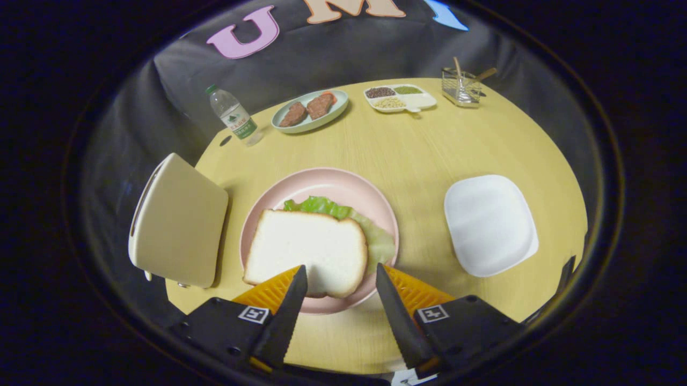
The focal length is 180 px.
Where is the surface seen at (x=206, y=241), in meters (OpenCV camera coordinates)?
(-0.240, 0.081, 0.220)

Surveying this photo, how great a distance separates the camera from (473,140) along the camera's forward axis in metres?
0.256

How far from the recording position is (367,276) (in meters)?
0.176

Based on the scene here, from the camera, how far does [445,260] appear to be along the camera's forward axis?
17.1cm

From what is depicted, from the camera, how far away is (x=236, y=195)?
31.1 centimetres

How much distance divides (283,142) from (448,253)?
15.83 inches

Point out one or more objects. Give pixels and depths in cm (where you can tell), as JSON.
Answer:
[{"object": "ruffled green lettuce leaves", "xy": [368, 227], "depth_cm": 20.1}, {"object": "smooth cream-coloured toaster", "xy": [177, 222]}, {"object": "glossy white square tray", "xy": [491, 222], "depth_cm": 17.1}]

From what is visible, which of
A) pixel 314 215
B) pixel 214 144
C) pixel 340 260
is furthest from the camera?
pixel 214 144

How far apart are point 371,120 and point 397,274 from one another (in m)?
0.342

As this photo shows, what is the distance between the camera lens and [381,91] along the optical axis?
373mm

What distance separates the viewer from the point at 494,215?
17.4 centimetres

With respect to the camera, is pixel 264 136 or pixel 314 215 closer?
pixel 314 215

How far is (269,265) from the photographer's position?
18.2cm

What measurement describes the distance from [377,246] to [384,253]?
1.2cm

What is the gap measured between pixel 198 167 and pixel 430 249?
70.6cm

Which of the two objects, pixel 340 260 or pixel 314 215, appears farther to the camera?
pixel 314 215

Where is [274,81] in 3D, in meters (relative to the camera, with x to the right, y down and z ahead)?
(-0.290, -0.537, 0.495)

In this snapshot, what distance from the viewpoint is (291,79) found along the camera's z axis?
1.642 ft
